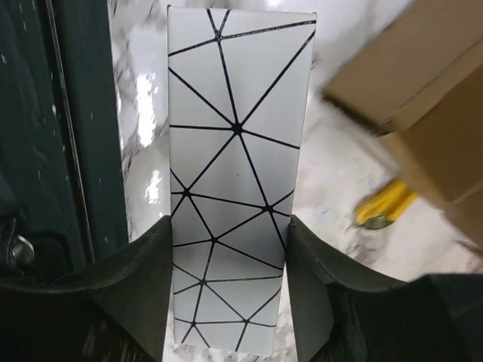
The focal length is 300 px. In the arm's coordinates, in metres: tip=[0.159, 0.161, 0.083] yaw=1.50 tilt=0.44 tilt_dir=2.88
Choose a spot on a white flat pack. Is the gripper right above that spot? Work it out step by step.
White flat pack: at (235, 189)
Going straight down, the gripper lands at: (231, 221)
Gap right in the image ~ 0.001 m
Gap up in the image ~ 0.025 m
Image right, in the arm's axes = (cos(yaw), sin(yaw)) = (cos(1.50), sin(1.50)) = (0.071, 0.997)
Image up, in the arm's axes = (-sin(yaw), cos(yaw)) = (-0.997, 0.071)
Move = gap right * image right + gap up * image up = 0.001 * (0.071, 0.997) + 0.025 * (-0.997, 0.071) = (-0.025, 0.003) m
Goal = tip + move = (0.159, 0.161) + (-0.025, 0.003) = (0.134, 0.164) m
Distance to move = sqrt((-0.025)**2 + 0.003**2) = 0.025 m
Lined up (within 0.02 m)? 0.025 >= 0.02, so no
